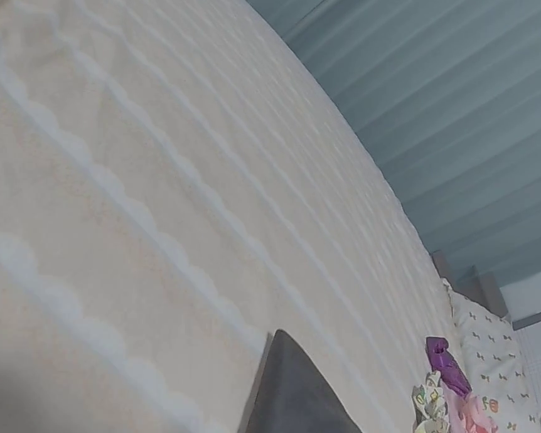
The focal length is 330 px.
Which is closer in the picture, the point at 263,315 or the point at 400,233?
the point at 263,315

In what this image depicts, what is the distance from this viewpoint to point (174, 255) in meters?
0.190

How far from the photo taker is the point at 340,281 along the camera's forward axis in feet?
1.299

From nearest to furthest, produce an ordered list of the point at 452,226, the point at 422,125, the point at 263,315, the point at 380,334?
1. the point at 263,315
2. the point at 380,334
3. the point at 422,125
4. the point at 452,226

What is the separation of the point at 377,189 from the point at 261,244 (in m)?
0.780

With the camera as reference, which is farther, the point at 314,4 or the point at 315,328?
the point at 314,4

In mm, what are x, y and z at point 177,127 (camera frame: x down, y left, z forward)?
(-78, 74, 270)

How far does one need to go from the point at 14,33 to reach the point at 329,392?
34.4 cm

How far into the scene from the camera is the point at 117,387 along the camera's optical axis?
0.119m

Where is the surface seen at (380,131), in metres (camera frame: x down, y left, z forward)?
(-0.381, -0.494, 1.511)

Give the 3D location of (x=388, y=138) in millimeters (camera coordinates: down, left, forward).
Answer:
(-351, -535, 1518)

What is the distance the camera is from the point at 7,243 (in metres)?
0.109

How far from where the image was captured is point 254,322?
0.224m

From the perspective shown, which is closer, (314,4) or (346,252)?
(346,252)

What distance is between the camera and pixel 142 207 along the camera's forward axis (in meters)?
0.189

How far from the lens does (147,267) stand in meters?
0.169

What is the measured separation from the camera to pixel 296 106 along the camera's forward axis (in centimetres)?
66.6

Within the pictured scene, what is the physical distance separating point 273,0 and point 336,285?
4.449 ft

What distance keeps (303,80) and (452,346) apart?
93.9 cm

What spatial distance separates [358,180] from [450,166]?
98.3 cm

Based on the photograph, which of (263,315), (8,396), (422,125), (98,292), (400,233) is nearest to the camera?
(8,396)

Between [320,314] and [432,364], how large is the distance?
1.595ft

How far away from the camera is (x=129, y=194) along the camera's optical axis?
185 millimetres
